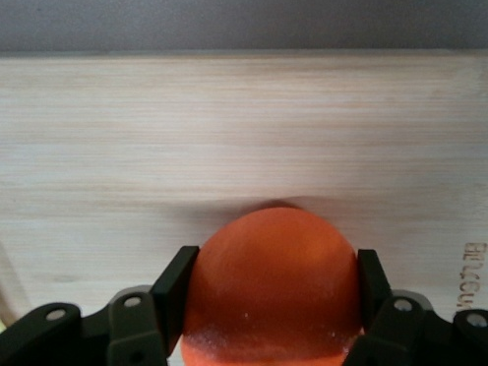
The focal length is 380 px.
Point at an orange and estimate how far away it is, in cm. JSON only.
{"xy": [274, 299], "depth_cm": 12.2}
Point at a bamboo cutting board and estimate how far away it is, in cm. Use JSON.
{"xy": [120, 156], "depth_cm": 16.0}
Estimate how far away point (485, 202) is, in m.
0.165
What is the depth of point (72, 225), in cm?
17.3
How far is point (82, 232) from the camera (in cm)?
17.4
